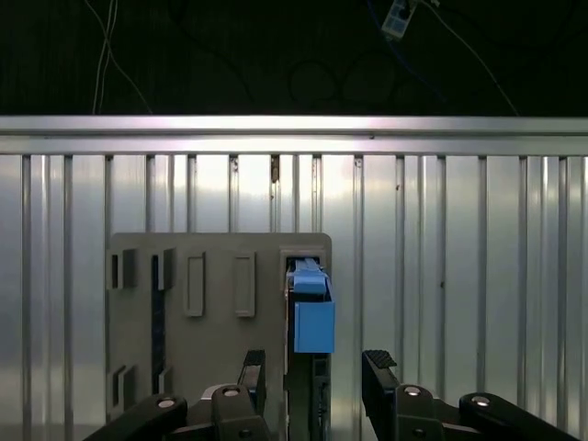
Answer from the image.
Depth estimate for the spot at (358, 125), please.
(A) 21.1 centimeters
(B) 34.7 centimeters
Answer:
B
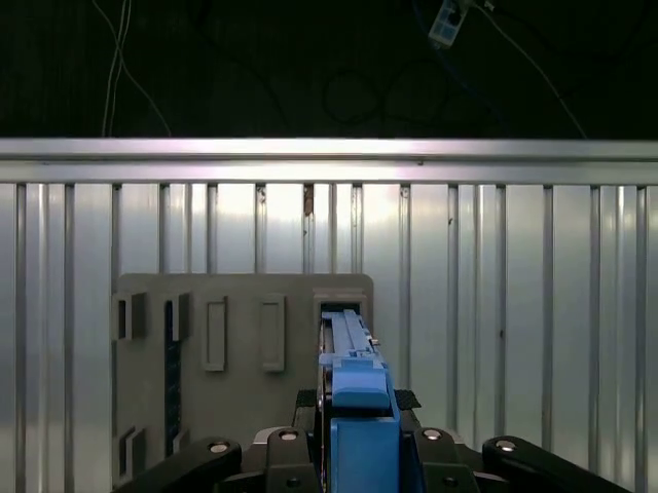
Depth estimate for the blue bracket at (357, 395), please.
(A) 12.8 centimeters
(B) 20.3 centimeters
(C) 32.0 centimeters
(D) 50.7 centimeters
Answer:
A
